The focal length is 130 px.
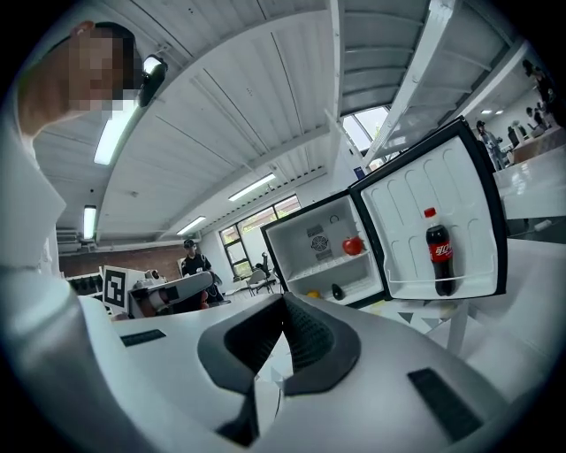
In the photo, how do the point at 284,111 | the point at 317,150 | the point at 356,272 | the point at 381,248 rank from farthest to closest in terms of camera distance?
1. the point at 317,150
2. the point at 284,111
3. the point at 356,272
4. the point at 381,248

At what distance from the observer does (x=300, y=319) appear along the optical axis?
83 mm

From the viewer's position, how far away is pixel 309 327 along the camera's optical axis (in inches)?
2.92

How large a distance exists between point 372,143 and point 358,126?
467.1 cm

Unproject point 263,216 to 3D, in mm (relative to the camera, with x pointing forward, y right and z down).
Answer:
(4059, -644, -299)

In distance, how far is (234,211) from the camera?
4100 mm

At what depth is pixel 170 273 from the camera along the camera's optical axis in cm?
342.2

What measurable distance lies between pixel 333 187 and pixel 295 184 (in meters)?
1.131

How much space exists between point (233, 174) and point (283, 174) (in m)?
1.391

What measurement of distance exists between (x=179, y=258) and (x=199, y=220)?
2065 mm

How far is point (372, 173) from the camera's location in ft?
1.170

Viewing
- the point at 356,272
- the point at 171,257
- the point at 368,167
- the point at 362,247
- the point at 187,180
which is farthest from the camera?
the point at 171,257

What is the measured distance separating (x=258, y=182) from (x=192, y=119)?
5.339 ft

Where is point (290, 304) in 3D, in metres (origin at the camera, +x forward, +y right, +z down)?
(0.096, 0.005, 0.062)

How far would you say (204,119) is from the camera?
1.233 metres

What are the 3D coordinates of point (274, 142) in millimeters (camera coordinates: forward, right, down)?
(2196, -172, -1511)

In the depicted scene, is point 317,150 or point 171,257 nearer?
point 317,150

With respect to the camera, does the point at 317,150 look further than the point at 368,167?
Yes

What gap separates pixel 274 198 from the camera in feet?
13.124

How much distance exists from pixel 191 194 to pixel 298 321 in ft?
10.862

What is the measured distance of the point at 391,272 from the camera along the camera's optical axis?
348 mm

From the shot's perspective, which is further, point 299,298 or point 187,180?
point 187,180

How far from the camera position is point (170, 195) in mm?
2246
